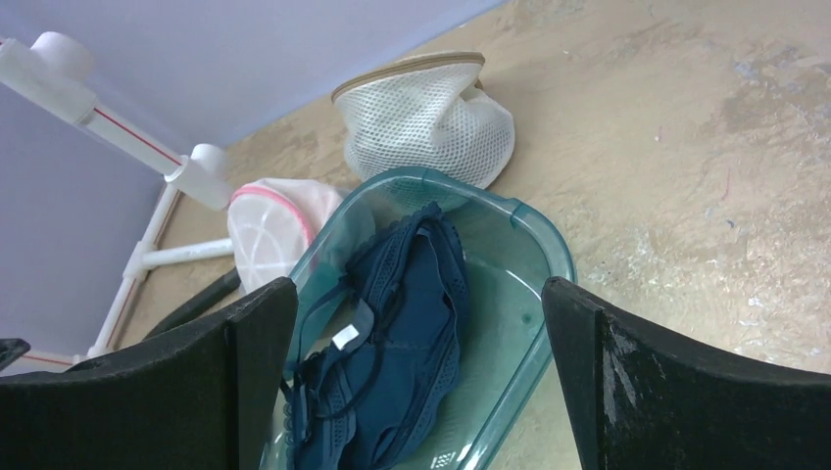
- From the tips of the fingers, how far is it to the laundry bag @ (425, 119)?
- 10.2 in
